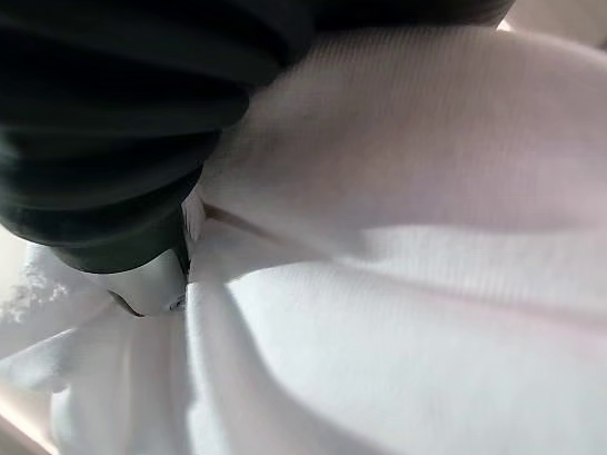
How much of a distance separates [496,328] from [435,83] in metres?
0.06

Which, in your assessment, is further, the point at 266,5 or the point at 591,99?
the point at 591,99

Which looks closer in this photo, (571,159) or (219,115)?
(219,115)

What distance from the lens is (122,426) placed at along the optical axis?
0.12 m

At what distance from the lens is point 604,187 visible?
92 mm

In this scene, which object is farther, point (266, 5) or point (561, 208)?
point (561, 208)

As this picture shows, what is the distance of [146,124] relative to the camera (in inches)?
2.48

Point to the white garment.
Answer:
(443,308)

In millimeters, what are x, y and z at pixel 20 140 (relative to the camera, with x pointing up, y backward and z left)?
(15, -62, 48)

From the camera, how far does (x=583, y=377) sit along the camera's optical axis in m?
0.08

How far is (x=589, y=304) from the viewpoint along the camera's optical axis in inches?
3.38

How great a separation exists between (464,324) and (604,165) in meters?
0.05

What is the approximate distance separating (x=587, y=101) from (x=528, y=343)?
0.06m

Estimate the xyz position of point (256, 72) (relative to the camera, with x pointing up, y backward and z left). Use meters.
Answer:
(0.027, -0.064, 0.008)

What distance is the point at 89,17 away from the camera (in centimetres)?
4.6

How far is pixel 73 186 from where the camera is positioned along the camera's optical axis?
7.0 cm

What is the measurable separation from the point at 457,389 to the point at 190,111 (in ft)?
0.29

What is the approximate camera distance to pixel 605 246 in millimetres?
87
